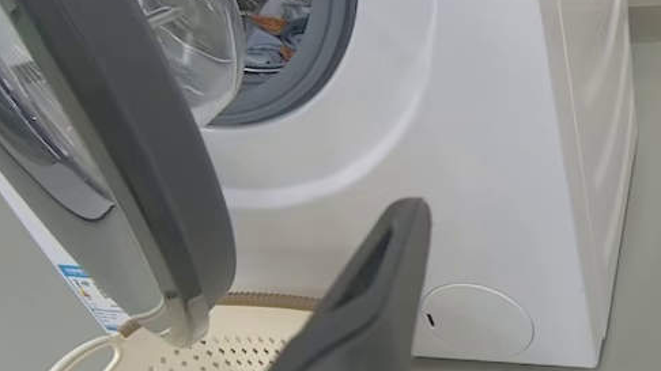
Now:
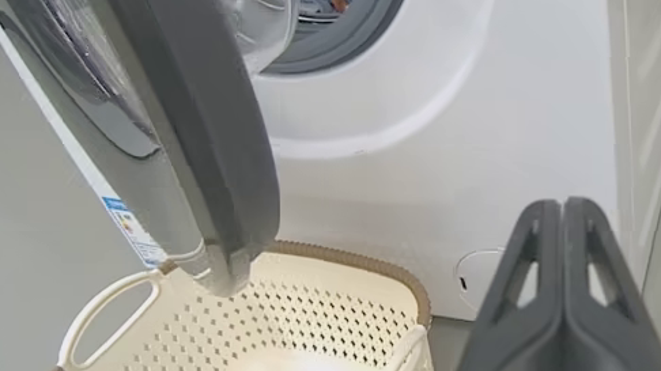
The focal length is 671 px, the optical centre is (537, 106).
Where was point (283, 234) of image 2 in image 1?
[243, 283]
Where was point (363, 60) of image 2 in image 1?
[312, 106]
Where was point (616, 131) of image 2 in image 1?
[563, 153]
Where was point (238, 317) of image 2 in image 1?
out of view
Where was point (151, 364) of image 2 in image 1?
out of view
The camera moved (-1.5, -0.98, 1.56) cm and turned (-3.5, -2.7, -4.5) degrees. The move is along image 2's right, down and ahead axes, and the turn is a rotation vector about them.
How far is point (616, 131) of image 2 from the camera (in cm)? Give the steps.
In image 1: (563, 153)
Lens distortion: small
Corrected for the turn = (563, 153) rotated by (3.5, 2.7, 4.5) degrees = (592, 115)
Parallax in x = 592 - 616 = -24 px
Pixels from centre = 592 - 537 = 55 px
Depth = (focal length · move right - pixels from centre · move ahead) / parallax = (671 · (-1.5) - 55 · 1.56) / (-24) = (-1006.5 - 85.8) / (-24) = -1092.3 / (-24) = 45.5 cm
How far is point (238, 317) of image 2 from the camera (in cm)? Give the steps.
In image 1: out of view, so can't triangulate
Estimated depth ≈ 62.9 cm
